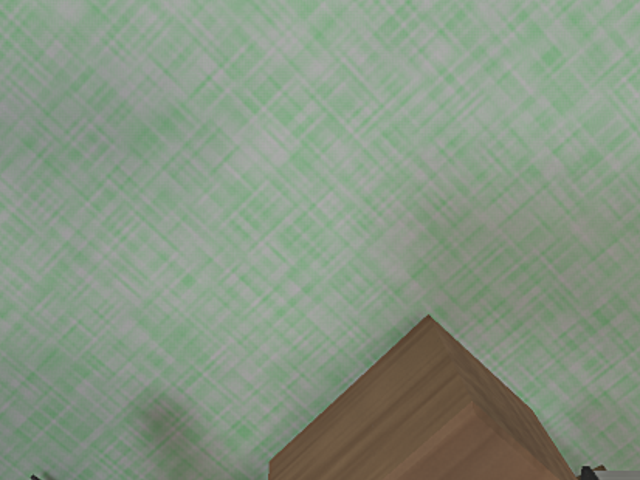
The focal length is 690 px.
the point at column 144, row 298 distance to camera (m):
0.20
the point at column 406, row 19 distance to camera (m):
0.18
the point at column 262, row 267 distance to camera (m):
0.19
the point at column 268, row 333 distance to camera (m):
0.20
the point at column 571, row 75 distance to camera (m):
0.18
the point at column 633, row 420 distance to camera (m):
0.22
